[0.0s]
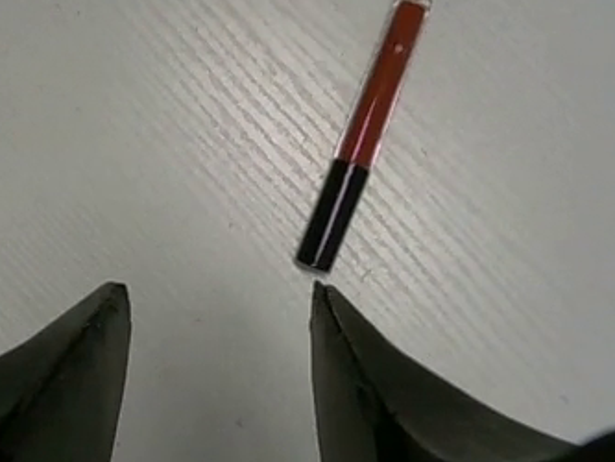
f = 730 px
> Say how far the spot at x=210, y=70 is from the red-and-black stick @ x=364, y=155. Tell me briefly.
roughly 65 millimetres
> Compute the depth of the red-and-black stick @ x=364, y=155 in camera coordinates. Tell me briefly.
That's 258 millimetres.
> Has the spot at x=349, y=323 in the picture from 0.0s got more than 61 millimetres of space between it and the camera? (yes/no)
Yes.
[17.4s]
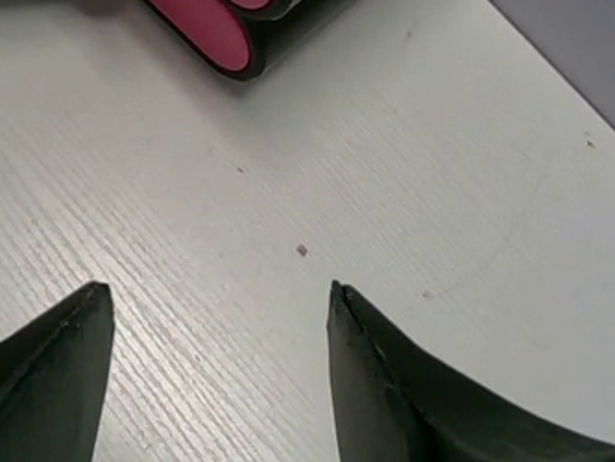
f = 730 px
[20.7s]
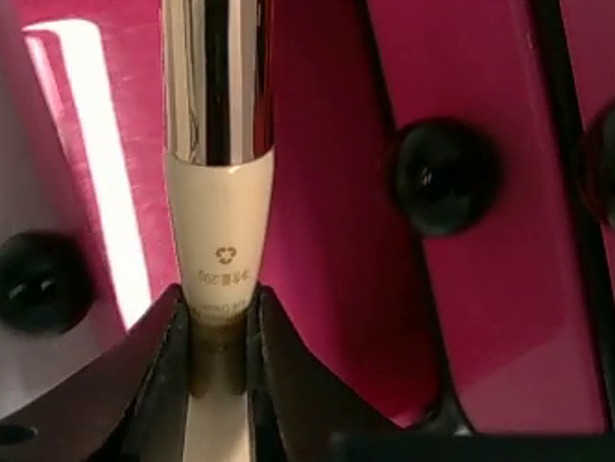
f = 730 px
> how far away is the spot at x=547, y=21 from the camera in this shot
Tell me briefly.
The depth is 160 millimetres.
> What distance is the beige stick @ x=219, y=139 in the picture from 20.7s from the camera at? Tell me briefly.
Around 108 millimetres.
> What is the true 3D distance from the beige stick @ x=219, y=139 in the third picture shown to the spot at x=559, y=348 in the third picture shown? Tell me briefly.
Around 119 millimetres.
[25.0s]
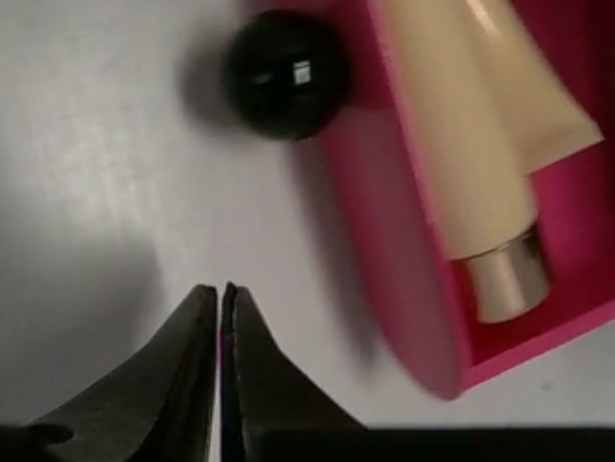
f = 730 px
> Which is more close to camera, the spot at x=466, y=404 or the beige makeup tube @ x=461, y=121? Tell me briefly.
The beige makeup tube @ x=461, y=121 is nearer the lens.
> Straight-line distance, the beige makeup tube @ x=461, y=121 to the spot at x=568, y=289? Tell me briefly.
It's about 64 millimetres.
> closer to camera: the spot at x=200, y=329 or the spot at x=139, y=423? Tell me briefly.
Should be the spot at x=139, y=423.
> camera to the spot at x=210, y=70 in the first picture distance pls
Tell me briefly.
Approximately 263 millimetres.
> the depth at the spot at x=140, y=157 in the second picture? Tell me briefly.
It's 386 millimetres away.
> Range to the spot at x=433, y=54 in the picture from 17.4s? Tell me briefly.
Somewhere near 458 millimetres.
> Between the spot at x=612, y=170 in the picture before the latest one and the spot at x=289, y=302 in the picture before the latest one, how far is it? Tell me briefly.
~145 millimetres
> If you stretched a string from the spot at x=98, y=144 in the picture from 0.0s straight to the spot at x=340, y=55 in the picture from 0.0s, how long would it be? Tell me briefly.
I get 94 millimetres.
